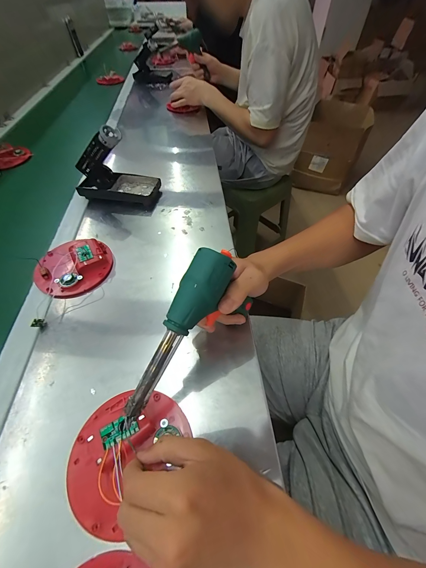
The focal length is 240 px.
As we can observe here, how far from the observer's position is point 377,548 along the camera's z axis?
11.32 inches

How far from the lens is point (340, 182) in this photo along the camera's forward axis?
1.848 metres

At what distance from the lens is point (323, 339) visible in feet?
1.541

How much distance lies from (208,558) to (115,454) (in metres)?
0.117

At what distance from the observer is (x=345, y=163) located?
70.39 inches

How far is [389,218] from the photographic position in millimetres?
326

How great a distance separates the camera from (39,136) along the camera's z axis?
3.169ft

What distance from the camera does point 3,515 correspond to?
227mm

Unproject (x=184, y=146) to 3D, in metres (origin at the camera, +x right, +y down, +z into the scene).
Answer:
(-0.304, -1.469, 2.581)

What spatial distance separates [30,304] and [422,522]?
55.8cm

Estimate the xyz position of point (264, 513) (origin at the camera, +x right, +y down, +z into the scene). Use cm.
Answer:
(3.9, 17.5, 18.4)

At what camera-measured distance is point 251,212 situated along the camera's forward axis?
43.38 inches

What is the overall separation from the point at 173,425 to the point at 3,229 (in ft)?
2.673

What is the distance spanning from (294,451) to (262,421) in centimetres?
14.1

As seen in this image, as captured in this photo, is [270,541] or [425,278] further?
[425,278]

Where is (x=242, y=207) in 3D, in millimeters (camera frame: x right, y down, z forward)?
(133, -341, 1082)

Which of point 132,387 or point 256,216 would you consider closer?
point 132,387

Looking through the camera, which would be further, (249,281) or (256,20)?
(256,20)

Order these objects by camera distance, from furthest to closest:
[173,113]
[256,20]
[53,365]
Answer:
1. [173,113]
2. [256,20]
3. [53,365]

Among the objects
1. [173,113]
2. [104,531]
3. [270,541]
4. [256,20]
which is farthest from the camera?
[173,113]

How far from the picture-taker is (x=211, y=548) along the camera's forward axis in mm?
167

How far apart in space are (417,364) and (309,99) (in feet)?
3.039

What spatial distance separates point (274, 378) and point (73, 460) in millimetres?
340
